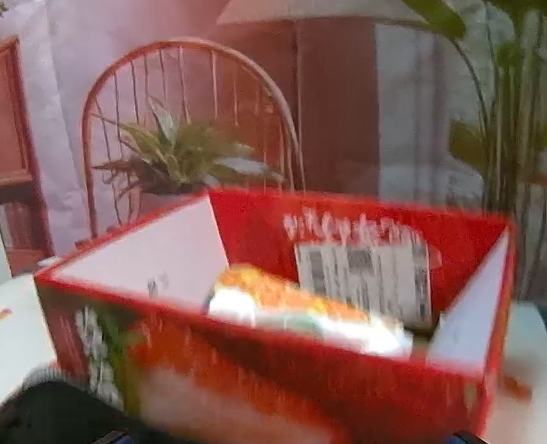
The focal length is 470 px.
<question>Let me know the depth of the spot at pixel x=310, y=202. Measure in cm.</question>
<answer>44.4 cm</answer>
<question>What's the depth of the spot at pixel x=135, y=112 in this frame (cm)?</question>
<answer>76.1 cm</answer>
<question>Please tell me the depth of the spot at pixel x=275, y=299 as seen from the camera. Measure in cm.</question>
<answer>38.4 cm</answer>
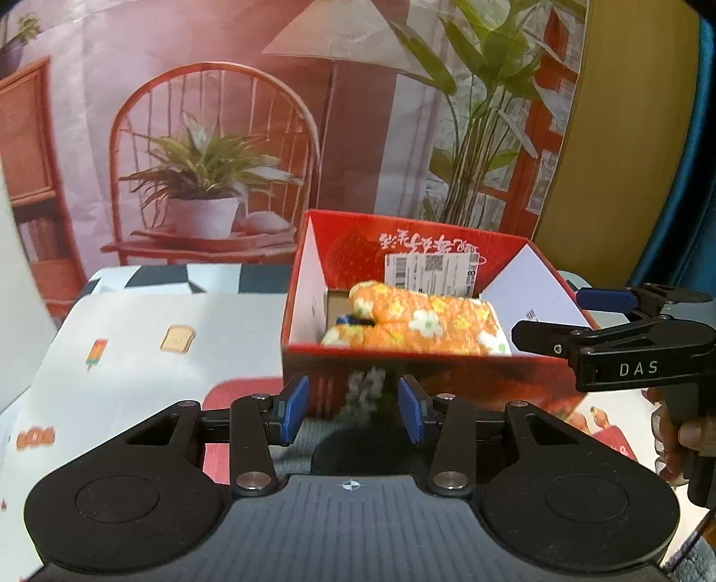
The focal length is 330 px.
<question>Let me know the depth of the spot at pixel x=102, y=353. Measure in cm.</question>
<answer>32.9 cm</answer>
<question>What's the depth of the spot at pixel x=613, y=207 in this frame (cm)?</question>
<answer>57.0 cm</answer>
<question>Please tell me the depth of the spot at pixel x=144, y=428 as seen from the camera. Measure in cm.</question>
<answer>7.4 cm</answer>
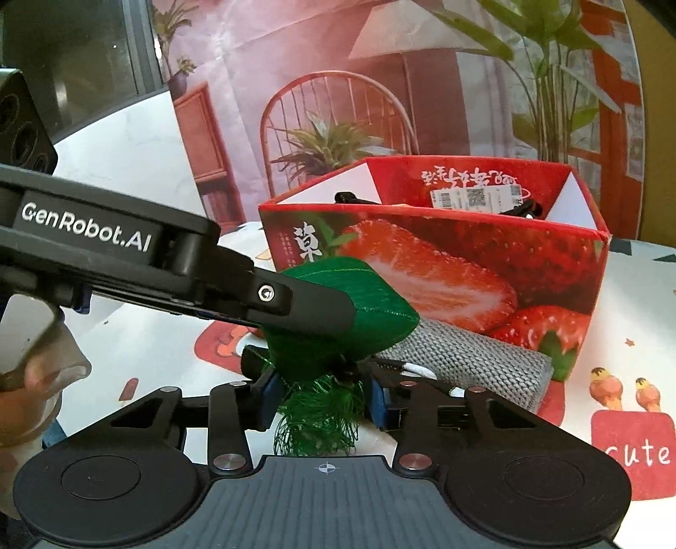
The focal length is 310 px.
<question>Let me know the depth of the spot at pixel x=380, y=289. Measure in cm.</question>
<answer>12.6 cm</answer>
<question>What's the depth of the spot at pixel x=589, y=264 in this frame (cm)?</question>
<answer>14.3 cm</answer>
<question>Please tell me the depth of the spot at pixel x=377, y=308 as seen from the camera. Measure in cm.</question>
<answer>12.0 cm</answer>
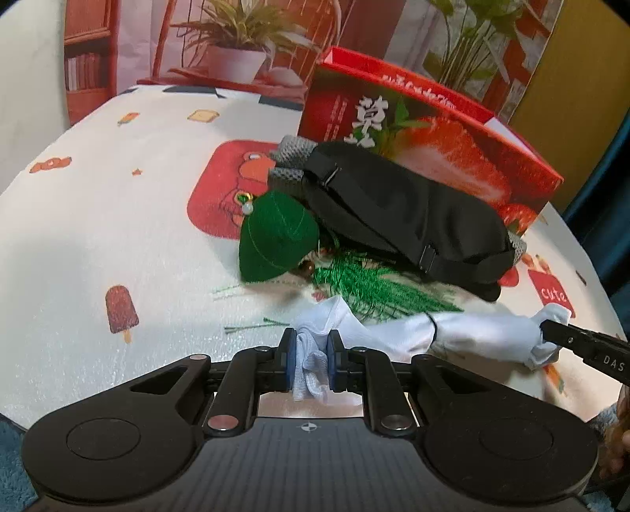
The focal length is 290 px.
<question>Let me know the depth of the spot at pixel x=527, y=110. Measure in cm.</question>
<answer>55.6 cm</answer>
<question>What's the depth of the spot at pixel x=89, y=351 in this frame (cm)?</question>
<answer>13.9 cm</answer>
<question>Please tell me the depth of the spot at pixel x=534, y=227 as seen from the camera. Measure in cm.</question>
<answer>43.1 cm</answer>
